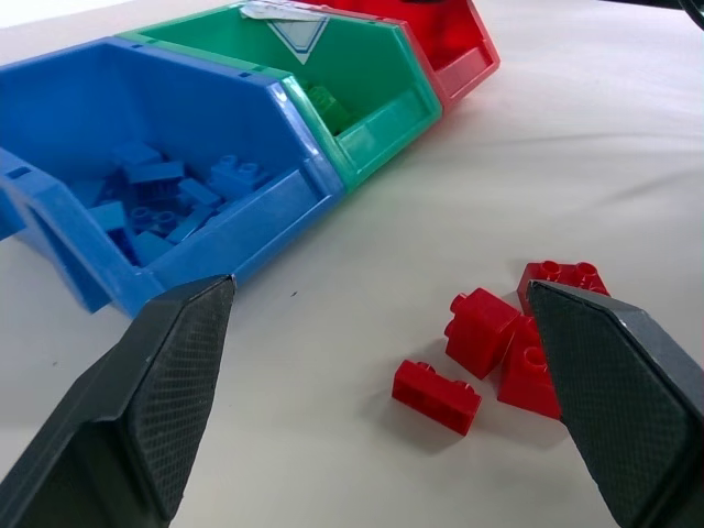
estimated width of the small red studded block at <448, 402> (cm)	1.6
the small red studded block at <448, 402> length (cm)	3.2
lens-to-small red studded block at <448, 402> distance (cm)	16.0
